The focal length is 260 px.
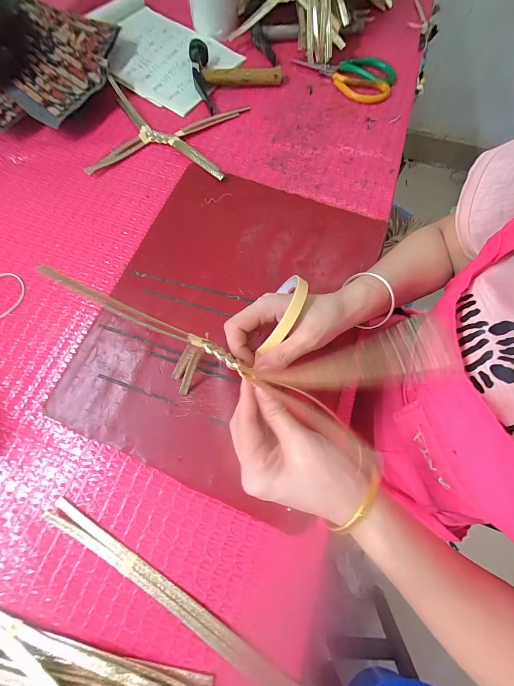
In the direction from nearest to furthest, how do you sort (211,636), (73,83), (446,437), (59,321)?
(446,437) → (211,636) → (59,321) → (73,83)

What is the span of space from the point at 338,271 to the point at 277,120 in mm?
301

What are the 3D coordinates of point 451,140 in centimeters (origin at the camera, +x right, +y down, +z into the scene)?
(100.0, -104.0, 132.3)

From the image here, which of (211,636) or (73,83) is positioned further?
(73,83)

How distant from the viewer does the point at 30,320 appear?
1.106ft

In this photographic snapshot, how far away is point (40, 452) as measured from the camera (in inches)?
11.48

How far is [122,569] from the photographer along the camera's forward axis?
0.258 m

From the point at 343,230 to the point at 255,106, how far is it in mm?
302

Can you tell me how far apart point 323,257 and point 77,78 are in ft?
1.654

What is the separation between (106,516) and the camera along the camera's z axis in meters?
0.275

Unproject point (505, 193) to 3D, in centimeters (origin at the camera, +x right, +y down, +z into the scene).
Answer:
(20.3, -12.2, 20.9)

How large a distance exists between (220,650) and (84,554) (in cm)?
16.2

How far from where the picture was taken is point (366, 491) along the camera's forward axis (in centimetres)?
16.1

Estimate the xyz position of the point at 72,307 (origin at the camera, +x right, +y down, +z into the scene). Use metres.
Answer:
(-0.247, -0.047, 0.344)

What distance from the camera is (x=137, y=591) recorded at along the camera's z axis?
25.7 cm

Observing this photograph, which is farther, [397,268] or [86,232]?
[86,232]

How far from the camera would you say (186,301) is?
32.4 centimetres

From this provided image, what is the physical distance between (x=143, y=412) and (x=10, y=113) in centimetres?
52.5

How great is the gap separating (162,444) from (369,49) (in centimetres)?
73.2

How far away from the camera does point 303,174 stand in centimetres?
41.0

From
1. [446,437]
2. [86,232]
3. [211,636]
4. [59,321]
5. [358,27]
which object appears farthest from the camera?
[358,27]

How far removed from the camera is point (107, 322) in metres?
0.312
